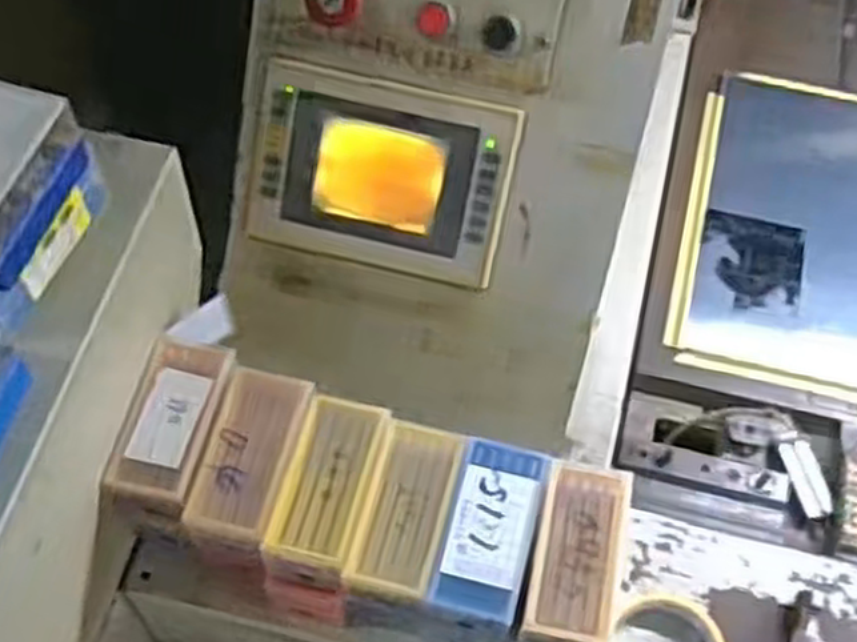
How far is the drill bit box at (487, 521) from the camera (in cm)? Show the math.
Endpoints: (514, 446), (467, 615)
Actual span ≈ 11.9 cm
Span in the image = sqrt((514 - 467)^2 + (615 - 446)^2) = 175 px
Focal length ≈ 1020 px
Distance from the camera = focal length * actual span / span in the image = 1020 * 11.9 / 175 = 69.4 cm
